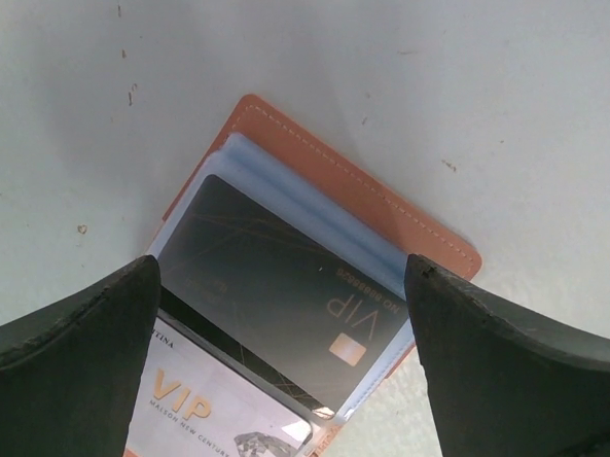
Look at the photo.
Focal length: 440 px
fingertip-to-dark card at (312, 317) distance (centimeters) = 2.3
